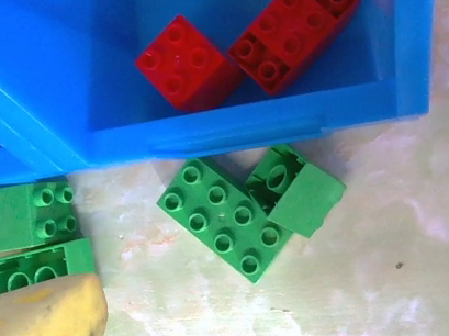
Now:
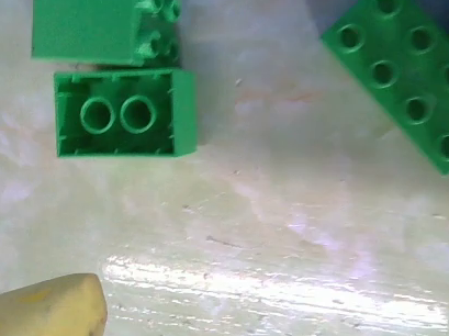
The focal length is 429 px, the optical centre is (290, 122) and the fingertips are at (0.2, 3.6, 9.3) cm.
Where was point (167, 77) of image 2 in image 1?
[61, 249]
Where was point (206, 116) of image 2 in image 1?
[104, 265]
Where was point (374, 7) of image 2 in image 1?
[184, 179]
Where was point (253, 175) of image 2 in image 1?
[142, 303]
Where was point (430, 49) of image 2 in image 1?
[225, 200]
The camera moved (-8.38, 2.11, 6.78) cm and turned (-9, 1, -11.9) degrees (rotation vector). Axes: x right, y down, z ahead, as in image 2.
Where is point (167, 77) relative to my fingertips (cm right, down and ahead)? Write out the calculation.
In image 1: (61, 249)
Lens distortion: small
With the camera's turn undone = (61, 249) rotated by (9, -1, 11.9) degrees = (43, 130)
Parallax in x = 43 - 167 = -124 px
Pixels from centre = 43 - 290 = -247 px
Depth = (focal length · move right - pixels from centre · move ahead) / parallax = (429 · (-8.38) - (-247) · 6.78) / (-124) = (-3595.02 - (-1674.66)) / (-124) = -1920.36 / (-124) = 15.5 cm
Right of the camera = (x - centre x) · depth / focal length = (167 - 290) · 15.5 / 429 = -4.4 cm
Down from the camera = (y - centre y) · depth / focal length = (77 - 122) · 15.5 / 429 = -1.6 cm
Offset = (right, down, depth) - fingertips = (-4.4, -1.6, 15.5) - (0.2, 3.6, 9.3) = (-4.6, -5.2, 6.2) cm
Between the fingers? no
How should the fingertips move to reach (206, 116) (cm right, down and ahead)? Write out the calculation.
In image 1: (104, 265)
Lens distortion: small
With the camera's turn undone = (104, 265) rotated by (9, -1, 11.9) degrees = (83, 154)
Parallax in x = 83 - 206 = -123 px
Pixels from centre = 83 - 290 = -207 px
Depth = (focal length · move right - pixels from centre · move ahead) / parallax = (429 · (-8.38) - (-207) · 6.78) / (-123) = (-3595.02 - (-1403.46)) / (-123) = -2191.56 / (-123) = 17.8 cm
Right of the camera = (x - centre x) · depth / focal length = (206 - 290) · 17.8 / 429 = -3.5 cm
Down from the camera = (y - centre y) · depth / focal length = (116 - 122) · 17.8 / 429 = -0.2 cm
Offset = (right, down, depth) - fingertips = (-3.5, -0.2, 17.8) - (0.2, 3.6, 9.3) = (-3.7, -3.8, 8.5) cm
Between the fingers? no
